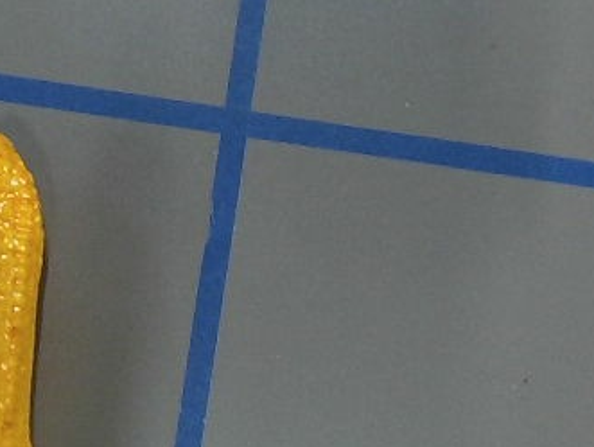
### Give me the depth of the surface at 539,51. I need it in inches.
It's 12.9in away.

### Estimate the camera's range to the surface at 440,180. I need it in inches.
The surface at 440,180 sits about 12.7in away.

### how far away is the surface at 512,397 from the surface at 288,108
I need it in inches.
Roughly 5.5in.

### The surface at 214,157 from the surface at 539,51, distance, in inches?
About 5.2in apart.

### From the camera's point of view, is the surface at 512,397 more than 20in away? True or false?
false

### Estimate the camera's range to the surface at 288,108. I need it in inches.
That's 12.5in.

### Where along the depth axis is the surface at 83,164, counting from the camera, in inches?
The camera is 12.2in from the surface at 83,164.

